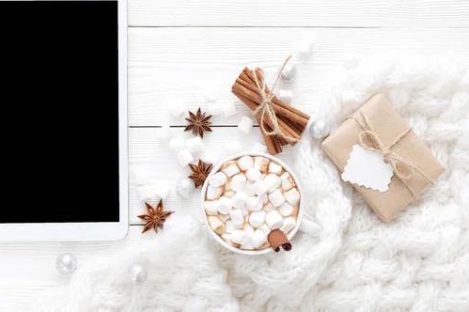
Query: What's the actual width across the hot chocolate in mug at (x=253, y=202) (cm)?
Result: 7.6 centimetres or so.
Query: With the gripper opened to 10 centimetres, will the kraft paper gift box at (x=391, y=143) fit between the fingers?
Result: Yes
Query: Measured side to side, is the white ceramic mug at (x=300, y=217) larger than 3.6 centimetres?
Result: Yes
Query: Next: overall length of the cinnamon stick bundle. (Unit: cm)
Result: My estimate is 6.9 centimetres.
